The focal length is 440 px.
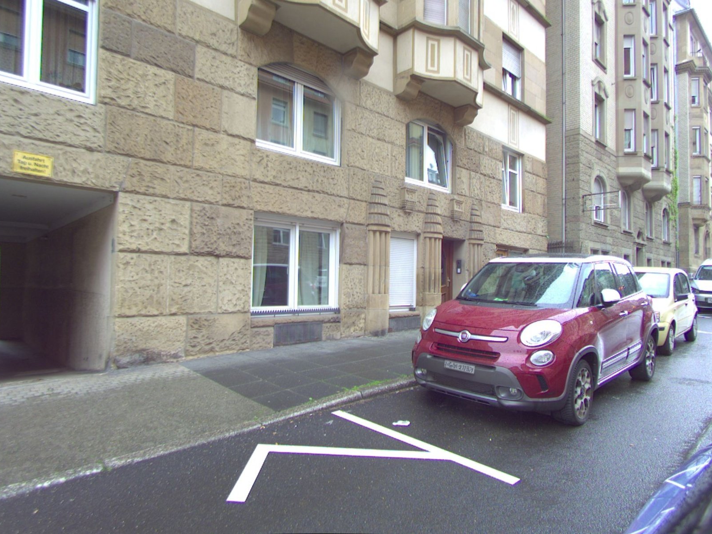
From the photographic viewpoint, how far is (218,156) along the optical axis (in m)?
6.65

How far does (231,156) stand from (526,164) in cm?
1029

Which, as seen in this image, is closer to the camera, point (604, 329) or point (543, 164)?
point (604, 329)

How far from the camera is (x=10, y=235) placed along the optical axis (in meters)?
12.0

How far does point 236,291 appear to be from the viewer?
22.5 ft

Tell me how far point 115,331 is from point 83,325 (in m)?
1.70

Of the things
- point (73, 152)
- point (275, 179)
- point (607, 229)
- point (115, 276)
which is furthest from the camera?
point (607, 229)

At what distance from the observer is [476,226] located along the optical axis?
38.3ft

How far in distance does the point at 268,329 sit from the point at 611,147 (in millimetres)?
18339

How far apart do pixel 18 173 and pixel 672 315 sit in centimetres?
1002

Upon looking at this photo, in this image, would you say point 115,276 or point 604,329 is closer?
point 604,329

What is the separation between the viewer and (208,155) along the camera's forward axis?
21.4 ft

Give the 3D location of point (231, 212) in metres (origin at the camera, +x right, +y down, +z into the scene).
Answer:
(-1.97, -0.83, 6.81)

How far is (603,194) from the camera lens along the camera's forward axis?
1696 cm

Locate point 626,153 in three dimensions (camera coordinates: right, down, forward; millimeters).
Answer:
(11783, -4785, 20208)

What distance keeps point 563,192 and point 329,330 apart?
1328cm

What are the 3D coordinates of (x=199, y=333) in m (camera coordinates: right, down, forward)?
(-2.33, 0.95, 6.41)

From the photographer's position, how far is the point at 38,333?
9932 mm

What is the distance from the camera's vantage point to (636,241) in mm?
21717

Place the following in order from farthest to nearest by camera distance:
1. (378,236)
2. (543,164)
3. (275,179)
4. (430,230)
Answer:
(543,164)
(430,230)
(378,236)
(275,179)

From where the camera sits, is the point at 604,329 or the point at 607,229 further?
the point at 607,229

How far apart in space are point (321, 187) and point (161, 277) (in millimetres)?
3306

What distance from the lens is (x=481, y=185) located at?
1208cm
